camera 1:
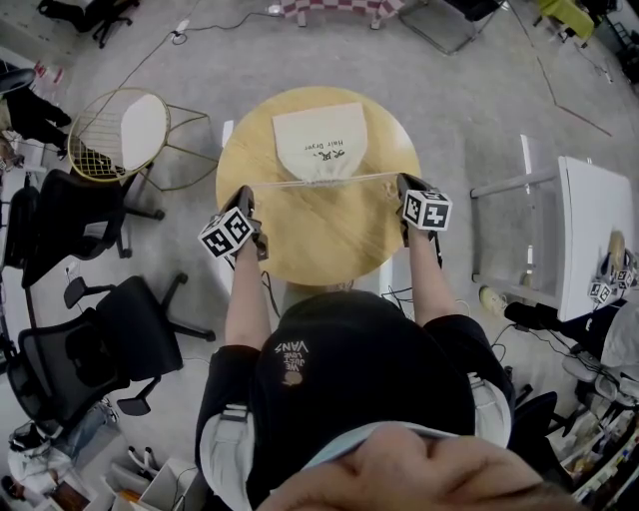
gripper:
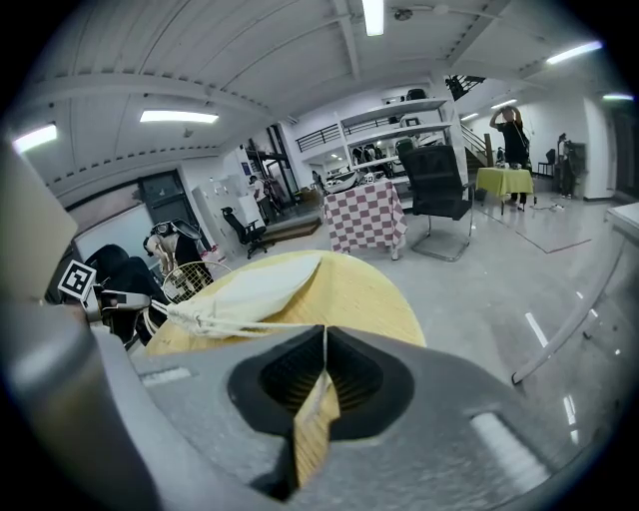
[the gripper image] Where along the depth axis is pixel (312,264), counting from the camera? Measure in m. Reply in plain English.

Roughly 0.33 m from the viewpoint.

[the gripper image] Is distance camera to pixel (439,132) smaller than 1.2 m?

Nope

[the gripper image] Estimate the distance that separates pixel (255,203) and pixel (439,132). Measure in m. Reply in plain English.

Close to 4.55 m.

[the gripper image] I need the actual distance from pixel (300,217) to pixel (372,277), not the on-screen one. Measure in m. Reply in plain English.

Around 3.85 m.

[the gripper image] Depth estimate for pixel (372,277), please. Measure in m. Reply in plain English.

It's roughly 0.26 m from the lens.

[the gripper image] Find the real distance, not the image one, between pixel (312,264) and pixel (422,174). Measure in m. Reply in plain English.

Approximately 1.32 m.

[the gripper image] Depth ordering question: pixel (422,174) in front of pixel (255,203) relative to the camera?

Yep

